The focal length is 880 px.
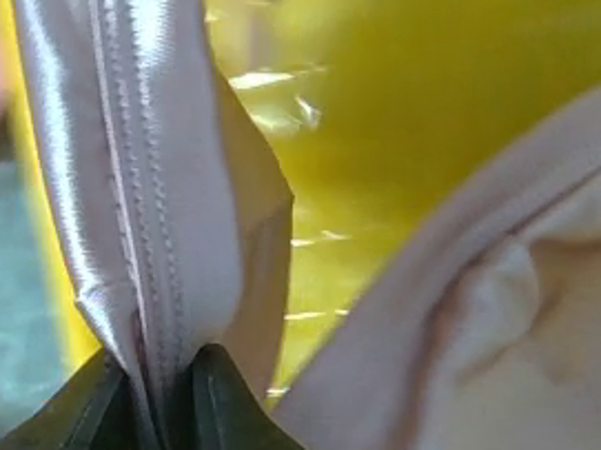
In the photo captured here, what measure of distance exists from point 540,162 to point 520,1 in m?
0.051

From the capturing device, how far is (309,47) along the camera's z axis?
0.293m

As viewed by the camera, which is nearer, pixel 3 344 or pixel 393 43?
pixel 393 43

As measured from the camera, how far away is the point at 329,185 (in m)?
0.297

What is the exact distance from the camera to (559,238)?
255mm

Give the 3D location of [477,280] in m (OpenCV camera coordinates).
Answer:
(0.050, 0.016, 0.257)

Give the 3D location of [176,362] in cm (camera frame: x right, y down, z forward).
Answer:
(-1.9, 2.1, 13.2)

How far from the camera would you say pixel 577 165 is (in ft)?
0.821

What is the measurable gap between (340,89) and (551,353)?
4.15 inches

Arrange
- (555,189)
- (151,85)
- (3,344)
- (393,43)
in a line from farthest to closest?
(3,344) > (393,43) > (555,189) > (151,85)

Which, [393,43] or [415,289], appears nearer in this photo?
[415,289]

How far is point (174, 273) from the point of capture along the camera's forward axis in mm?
131

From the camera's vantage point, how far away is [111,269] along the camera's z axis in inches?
5.11

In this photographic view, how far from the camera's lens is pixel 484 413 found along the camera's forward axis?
0.862 feet

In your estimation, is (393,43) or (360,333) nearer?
(360,333)

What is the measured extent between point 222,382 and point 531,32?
0.609 feet

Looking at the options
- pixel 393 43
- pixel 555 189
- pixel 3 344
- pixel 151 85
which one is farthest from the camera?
pixel 3 344

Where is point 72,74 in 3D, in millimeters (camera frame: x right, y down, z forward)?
(-33, -22, 123)

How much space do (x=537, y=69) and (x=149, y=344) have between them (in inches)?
7.01

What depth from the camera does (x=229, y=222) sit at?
133 millimetres

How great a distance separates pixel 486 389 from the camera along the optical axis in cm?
26.3
